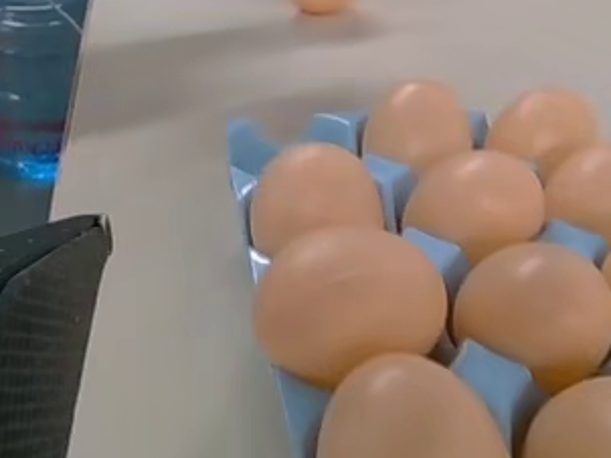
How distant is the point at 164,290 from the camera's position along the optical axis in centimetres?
26.9

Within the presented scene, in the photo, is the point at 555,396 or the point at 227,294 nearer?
the point at 555,396

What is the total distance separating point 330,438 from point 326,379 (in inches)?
0.83

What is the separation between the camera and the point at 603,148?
267mm

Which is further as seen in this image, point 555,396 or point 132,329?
point 132,329

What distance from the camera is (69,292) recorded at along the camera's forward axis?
0.294 feet

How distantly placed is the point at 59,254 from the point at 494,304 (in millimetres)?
141

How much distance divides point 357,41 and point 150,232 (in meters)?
0.226

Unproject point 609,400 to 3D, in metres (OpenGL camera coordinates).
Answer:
(0.067, -0.038, -0.176)

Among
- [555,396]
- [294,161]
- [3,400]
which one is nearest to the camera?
[3,400]

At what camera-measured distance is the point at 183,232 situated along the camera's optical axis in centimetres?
29.7

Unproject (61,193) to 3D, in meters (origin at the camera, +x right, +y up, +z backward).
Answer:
(-0.092, 0.014, -0.308)

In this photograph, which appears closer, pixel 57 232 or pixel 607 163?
pixel 57 232

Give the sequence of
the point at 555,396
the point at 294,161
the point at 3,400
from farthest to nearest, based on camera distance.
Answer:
the point at 294,161 > the point at 555,396 > the point at 3,400

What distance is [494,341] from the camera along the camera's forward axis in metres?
0.202

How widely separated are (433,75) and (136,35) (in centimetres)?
16.6

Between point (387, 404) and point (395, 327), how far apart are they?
28mm

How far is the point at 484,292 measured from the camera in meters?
0.209

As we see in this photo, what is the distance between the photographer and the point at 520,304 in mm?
202

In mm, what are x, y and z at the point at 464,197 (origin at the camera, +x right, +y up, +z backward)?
(48, 10, -242)

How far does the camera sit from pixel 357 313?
0.191 meters

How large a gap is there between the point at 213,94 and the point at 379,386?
9.76 inches

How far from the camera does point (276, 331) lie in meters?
0.193
